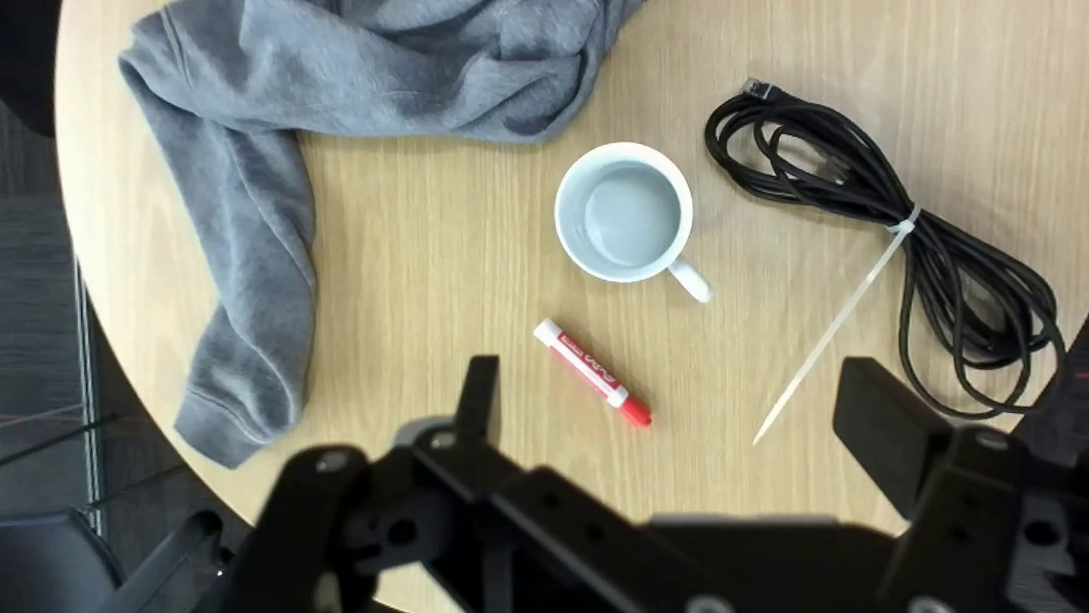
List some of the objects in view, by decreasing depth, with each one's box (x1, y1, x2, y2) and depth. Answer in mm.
- dark chair: [0, 511, 229, 613], 1030 mm
- dark chair: [0, 0, 61, 137], 844 mm
- red marker: [533, 318, 652, 427], 509 mm
- white mug: [555, 142, 713, 302], 499 mm
- gray sweatshirt: [120, 0, 642, 467], 485 mm
- black cable bundle: [704, 80, 1066, 420], 434 mm

